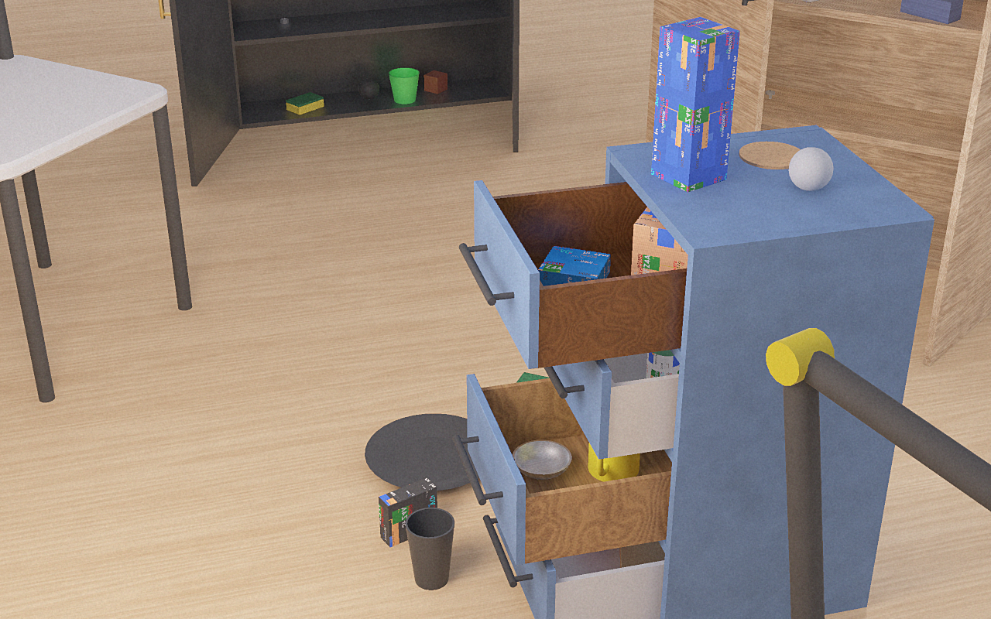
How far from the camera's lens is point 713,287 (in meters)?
1.631

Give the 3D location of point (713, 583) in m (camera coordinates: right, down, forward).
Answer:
(0.298, 0.375, 1.869)

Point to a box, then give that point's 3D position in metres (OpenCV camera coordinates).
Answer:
[573,266], at (0.104, -0.057, 1.819)

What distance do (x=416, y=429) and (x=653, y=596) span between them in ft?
2.003

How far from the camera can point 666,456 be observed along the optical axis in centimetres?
200.4

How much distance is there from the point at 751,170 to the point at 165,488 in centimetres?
107.9

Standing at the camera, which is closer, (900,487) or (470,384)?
(470,384)

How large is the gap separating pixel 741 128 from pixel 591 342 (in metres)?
1.177

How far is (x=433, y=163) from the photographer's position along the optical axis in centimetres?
337.1

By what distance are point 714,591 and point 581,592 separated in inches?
7.36

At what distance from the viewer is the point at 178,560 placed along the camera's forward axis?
2.062 meters

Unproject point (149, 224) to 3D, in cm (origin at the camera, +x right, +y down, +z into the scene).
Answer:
(-77.9, -19.3, 307.6)

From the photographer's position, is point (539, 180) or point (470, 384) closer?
point (470, 384)

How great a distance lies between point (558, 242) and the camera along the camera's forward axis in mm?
1881

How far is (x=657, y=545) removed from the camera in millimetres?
2031

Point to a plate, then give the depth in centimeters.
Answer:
(420, 451), 230.1 centimeters

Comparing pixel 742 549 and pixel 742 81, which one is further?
pixel 742 81

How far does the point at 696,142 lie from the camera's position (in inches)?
67.25

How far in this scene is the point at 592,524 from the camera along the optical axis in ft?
5.898
